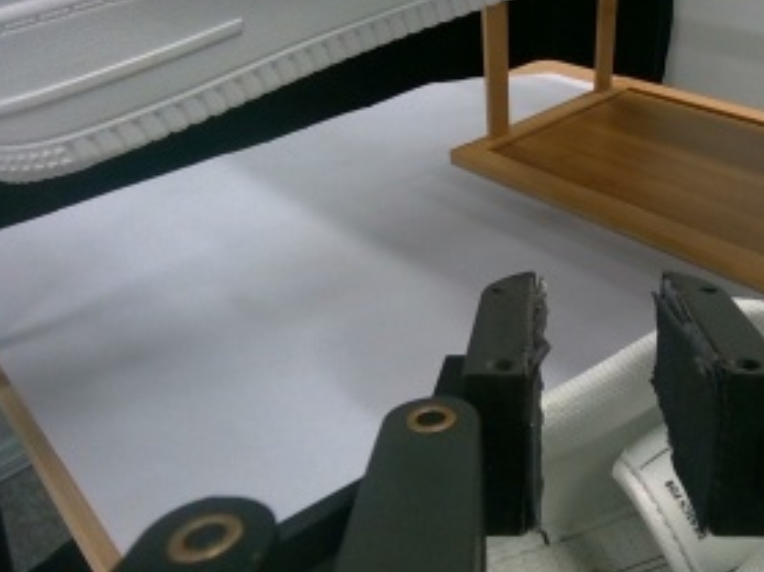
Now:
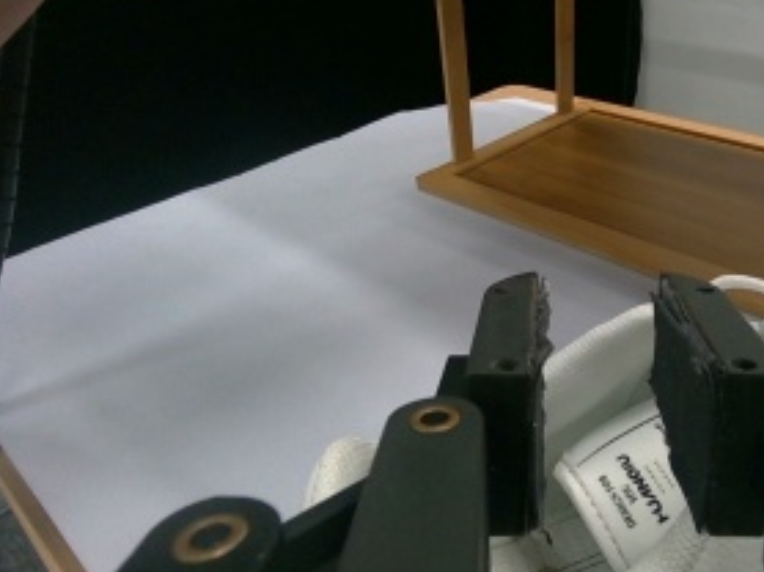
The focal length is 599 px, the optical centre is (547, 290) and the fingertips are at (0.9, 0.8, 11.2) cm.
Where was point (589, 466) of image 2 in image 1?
[654, 469]
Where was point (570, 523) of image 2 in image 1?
[621, 526]
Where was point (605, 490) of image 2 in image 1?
[673, 496]
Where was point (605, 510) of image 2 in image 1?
[673, 517]
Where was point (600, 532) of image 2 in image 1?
[665, 538]
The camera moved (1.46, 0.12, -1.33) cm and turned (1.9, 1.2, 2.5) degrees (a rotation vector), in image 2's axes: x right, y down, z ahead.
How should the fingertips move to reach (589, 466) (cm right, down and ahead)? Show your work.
Same point in image 1: (654, 469)
Lens distortion: small
Without the rotation = (654, 469) rotated by (-1.9, -1.2, -2.5) degrees = (650, 486)
Disparity in x = 650 - 589 = 61 px
Pixels from centre = 650 - 547 = 103 px
Depth = (focal length * move right - pixels from centre * move ahead) / disparity = (599 * 1.46 - 103 * (-1.33)) / 61 = (874.54 - (-136.99)) / 61 = 1011.53 / 61 = 16.6 cm
Right of the camera = (x - centre x) * depth / focal length = (589 - 547) * 16.6 / 599 = 1.2 cm
Down from the camera = (y - centre y) * depth / focal length = (466 - 290) * 16.6 / 599 = 4.9 cm
From the fingertips = (right, down, depth) - fingertips = (1.2, 4.9, 16.6) - (0.9, 0.8, 11.2) = (0.3, 4.1, 5.4) cm
Would the fingertips close on that exact spot? no
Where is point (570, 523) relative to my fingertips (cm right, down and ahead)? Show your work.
Same point in image 1: (621, 526)
Lens distortion: small
Without the rotation = (621, 526) rotated by (-1.9, -1.2, -2.5) degrees = (620, 545)
Disparity in x = 620 - 570 = 50 px
Pixels from centre = 620 - 547 = 73 px
Depth = (focal length * move right - pixels from centre * move ahead) / disparity = (599 * 1.46 - 73 * (-1.33)) / 50 = (874.54 - (-97.09)) / 50 = 971.63 / 50 = 19.4 cm
Right of the camera = (x - centre x) * depth / focal length = (570 - 547) * 19.4 / 599 = 0.7 cm
Down from the camera = (y - centre y) * depth / focal length = (523 - 290) * 19.4 / 599 = 7.5 cm
From the fingertips = (right, down, depth) - fingertips = (0.7, 7.5, 19.4) - (0.9, 0.8, 11.2) = (-0.2, 6.7, 8.2) cm
Would the fingertips close on that exact spot? no
